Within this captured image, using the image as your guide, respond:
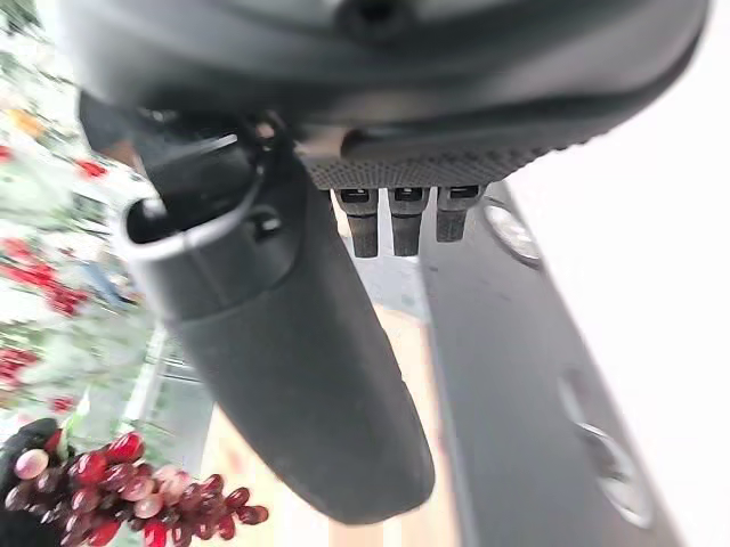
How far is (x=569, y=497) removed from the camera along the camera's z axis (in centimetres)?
40.2

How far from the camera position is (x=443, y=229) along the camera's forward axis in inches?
6.06

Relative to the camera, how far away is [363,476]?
0.078m

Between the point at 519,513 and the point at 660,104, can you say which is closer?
the point at 519,513

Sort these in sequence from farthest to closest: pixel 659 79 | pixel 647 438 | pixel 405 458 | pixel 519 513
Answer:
pixel 647 438
pixel 519 513
pixel 405 458
pixel 659 79

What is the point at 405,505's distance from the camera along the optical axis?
0.088 m

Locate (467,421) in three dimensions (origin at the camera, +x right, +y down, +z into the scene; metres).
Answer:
(0.116, 0.155, 0.386)

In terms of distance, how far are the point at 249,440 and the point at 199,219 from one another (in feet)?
0.152

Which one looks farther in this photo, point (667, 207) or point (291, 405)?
point (667, 207)

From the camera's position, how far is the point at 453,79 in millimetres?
44

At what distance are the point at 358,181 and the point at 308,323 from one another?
4.0 cm

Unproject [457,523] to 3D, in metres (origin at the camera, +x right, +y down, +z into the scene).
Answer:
(0.086, 0.221, 0.314)

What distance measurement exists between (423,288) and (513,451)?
22.3 centimetres

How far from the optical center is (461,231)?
15.5 centimetres

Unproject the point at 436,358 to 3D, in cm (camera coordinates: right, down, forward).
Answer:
(8.8, 9.1, 41.6)

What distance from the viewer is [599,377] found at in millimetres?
576

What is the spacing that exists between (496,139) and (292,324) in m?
0.045

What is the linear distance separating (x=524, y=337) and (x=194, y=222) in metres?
0.579

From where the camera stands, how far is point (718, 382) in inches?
17.84

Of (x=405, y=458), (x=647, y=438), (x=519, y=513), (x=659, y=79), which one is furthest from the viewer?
(x=647, y=438)

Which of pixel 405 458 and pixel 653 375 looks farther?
pixel 653 375

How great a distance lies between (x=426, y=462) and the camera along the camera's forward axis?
0.094 meters

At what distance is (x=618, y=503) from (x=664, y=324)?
0.271 m
